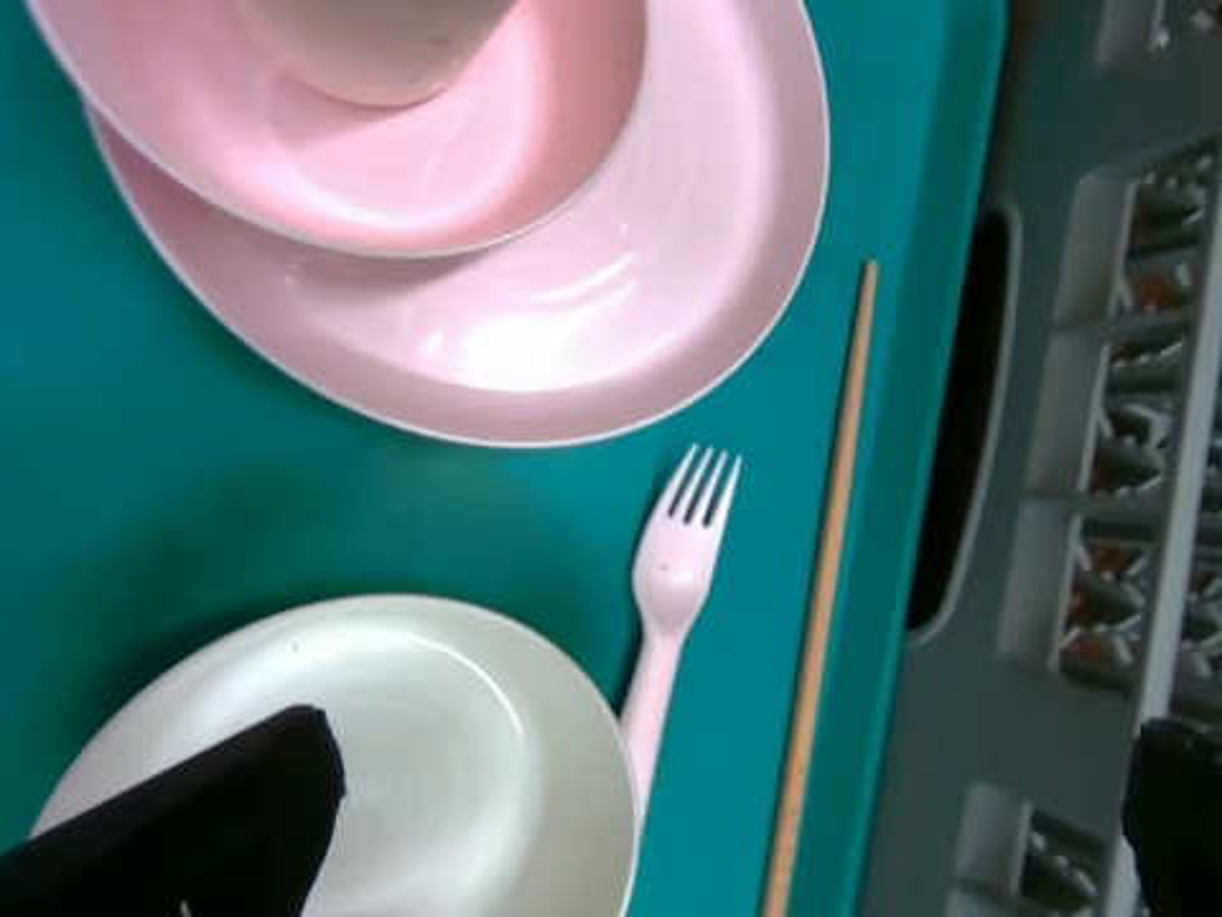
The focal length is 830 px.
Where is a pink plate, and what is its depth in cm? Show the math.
Position in the image: (538, 342)
Edges: (213, 310), (825, 175)
Apparent span = √((825 − 213)² + (310 − 175)²) = 627 px
Actual span ≈ 16.6 cm
Distance = focal length × actual span / apparent span = 830 × 16.6 / 627 = 22.0 cm
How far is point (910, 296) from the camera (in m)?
0.291
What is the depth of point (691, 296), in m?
0.244
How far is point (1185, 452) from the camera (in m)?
0.211
